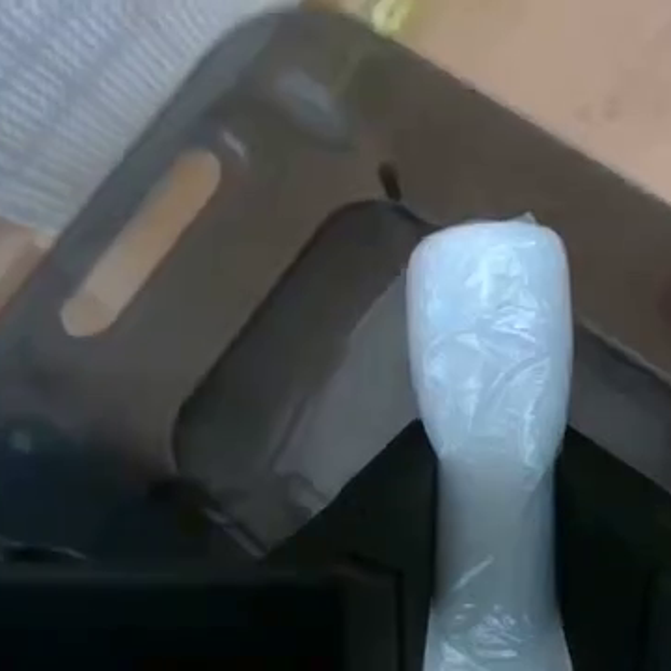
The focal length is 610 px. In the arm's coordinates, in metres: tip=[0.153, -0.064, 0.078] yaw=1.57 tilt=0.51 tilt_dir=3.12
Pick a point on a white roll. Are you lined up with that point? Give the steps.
White roll: pixel (487, 269)
Going straight down, the gripper lands at: (476, 446)
Gap right in the image ≈ -0.001 m
Gap up in the image ≈ 0.026 m
Image right, in the arm's axes = (cos(yaw), sin(yaw)) = (cos(1.57), sin(1.57)) = (0.001, 1.000)
Image up, in the arm's axes = (-sin(yaw), cos(yaw)) = (-1.000, 0.001)
Move = gap right × image right + gap up × image up = -0.001 × (0.001, 1.000) + 0.026 × (-1.000, 0.001) = (-0.026, -0.001) m
New position = tip + move = (0.153, -0.064) + (-0.026, -0.001) = (0.127, -0.065) m
Distance to move = √((-0.026)² + (-0.001)²) = 0.026 m
Lined up (within 0.02 m)? 0.026 ≥ 0.02, so no
